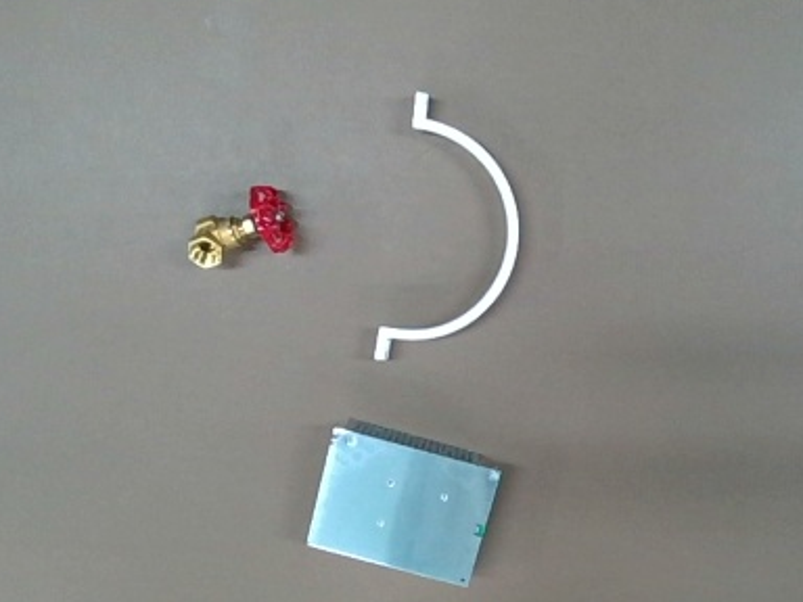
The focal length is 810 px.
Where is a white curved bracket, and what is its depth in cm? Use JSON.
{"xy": [423, 120], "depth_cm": 58.7}
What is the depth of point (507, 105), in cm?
59.8
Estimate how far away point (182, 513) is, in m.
0.666
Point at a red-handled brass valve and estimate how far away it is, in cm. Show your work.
Position in the image: (218, 235)
Edges: (193, 235), (289, 214)
Span in pixels = sqrt((289 - 193)**2 + (235 - 214)**2) = 98 px
True span ~ 7.5 cm
Distance = focal length * true span / span in pixels = 810 * 7.5 / 98 = 62.0 cm
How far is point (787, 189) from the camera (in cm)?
60.1
